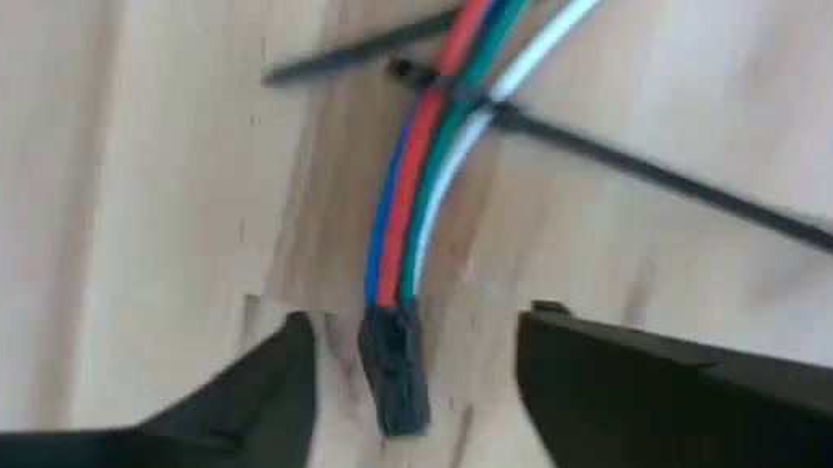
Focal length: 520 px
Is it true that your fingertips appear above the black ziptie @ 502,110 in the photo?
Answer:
no
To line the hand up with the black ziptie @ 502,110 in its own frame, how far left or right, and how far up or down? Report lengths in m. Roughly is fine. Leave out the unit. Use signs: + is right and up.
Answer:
[+0.02, +0.04]
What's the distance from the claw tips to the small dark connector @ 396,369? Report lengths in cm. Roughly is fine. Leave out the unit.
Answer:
3
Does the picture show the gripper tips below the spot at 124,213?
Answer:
yes
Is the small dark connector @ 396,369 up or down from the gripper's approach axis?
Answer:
down
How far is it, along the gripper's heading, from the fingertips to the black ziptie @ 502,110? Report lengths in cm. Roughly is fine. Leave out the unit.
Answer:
4
